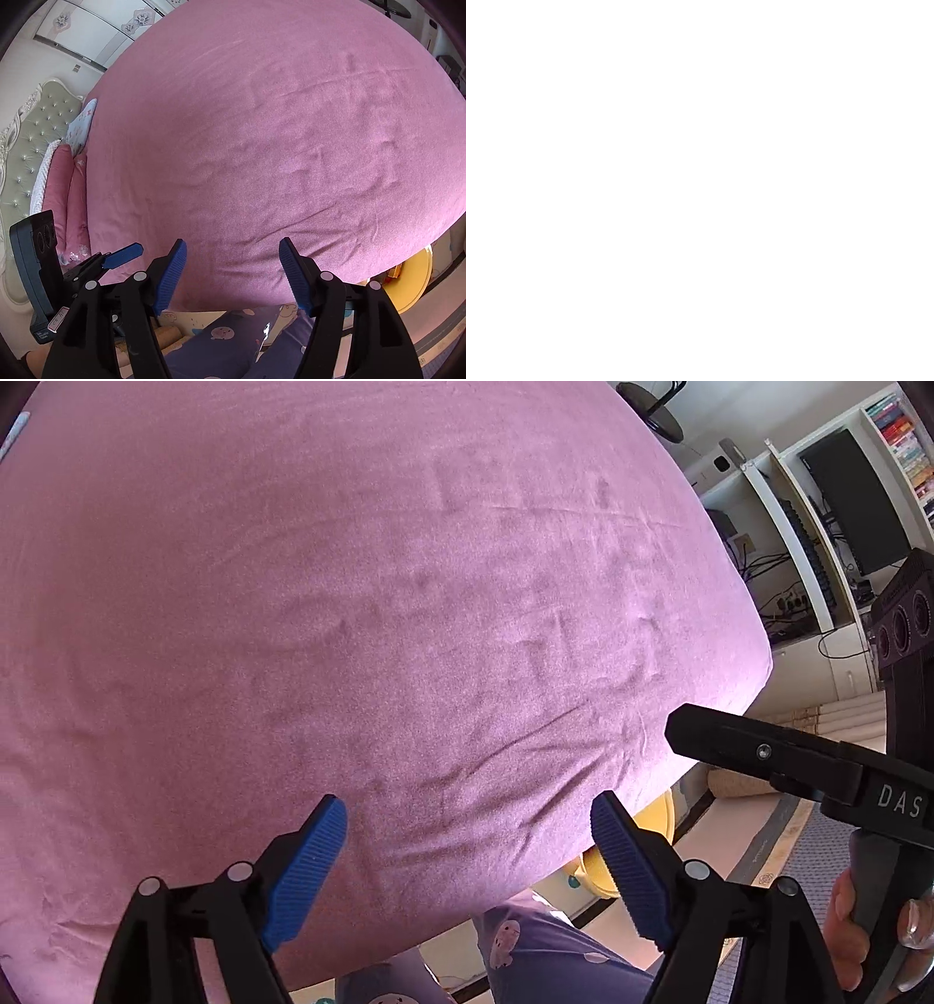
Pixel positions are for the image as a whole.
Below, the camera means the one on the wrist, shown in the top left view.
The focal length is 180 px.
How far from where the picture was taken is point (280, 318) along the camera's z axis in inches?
27.99

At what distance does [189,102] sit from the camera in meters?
0.445

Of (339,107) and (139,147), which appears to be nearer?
(339,107)

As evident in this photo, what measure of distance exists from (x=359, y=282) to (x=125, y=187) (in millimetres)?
703

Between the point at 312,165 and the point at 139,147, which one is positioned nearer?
the point at 312,165

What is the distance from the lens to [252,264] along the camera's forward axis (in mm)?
296

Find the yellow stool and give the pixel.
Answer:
[413,280]

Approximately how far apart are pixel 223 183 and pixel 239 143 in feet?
0.292

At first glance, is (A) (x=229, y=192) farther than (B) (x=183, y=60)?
No

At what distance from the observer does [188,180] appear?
40.5cm

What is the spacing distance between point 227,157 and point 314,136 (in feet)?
0.587

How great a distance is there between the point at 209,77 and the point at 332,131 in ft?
1.194

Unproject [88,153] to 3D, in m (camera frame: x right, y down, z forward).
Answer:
(-0.890, -0.260, 0.818)

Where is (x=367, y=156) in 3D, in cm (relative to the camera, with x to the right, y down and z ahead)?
(23.1, -6.7, 23.5)

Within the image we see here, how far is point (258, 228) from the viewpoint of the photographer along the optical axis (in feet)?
1.023

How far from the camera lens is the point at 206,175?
38.4 centimetres

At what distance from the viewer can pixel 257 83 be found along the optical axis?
1.165ft

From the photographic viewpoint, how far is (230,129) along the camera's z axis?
14.59 inches
